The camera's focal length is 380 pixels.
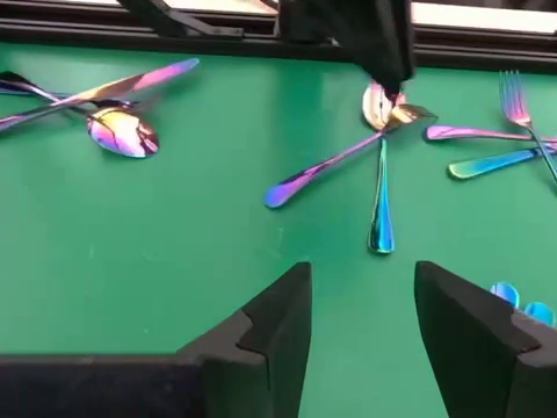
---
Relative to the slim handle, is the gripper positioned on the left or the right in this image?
Left

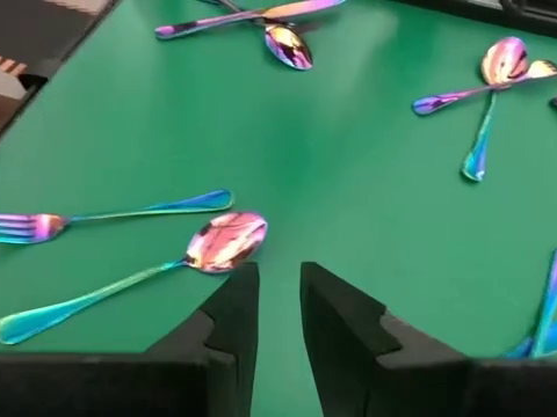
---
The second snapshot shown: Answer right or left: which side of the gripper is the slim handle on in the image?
Left

